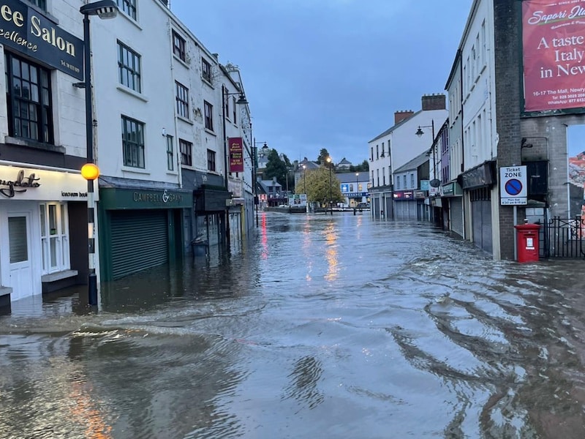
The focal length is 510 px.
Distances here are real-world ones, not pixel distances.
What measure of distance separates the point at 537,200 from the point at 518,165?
1.29m

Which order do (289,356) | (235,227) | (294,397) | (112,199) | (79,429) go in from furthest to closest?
1. (235,227)
2. (112,199)
3. (289,356)
4. (294,397)
5. (79,429)

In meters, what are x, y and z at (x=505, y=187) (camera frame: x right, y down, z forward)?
(6.52, -0.97, 15.98)

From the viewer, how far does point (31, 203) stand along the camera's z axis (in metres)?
11.6

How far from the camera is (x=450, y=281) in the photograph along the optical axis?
1316 centimetres

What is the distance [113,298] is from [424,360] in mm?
7765

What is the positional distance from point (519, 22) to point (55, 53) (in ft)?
43.7

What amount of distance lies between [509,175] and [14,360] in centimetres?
1410

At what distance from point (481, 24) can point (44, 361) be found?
708 inches

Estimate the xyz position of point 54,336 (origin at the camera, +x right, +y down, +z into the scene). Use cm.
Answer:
(-384, 189, 811)

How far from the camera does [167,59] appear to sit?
1967 centimetres

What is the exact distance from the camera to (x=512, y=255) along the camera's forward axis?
53.4ft

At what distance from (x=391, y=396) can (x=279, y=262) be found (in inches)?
541

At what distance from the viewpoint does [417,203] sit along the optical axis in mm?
57628

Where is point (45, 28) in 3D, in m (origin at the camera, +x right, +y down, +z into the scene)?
(-5.46, -4.23, 11.11)

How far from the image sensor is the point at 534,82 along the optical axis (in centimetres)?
1601

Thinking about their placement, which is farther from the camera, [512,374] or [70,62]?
[70,62]

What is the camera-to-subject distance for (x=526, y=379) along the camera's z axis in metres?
5.94

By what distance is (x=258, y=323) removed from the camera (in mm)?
9045

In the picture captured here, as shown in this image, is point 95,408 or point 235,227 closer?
point 95,408

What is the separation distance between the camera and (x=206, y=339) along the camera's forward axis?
7959 mm

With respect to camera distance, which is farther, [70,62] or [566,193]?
[566,193]

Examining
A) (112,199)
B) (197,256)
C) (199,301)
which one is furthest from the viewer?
(197,256)
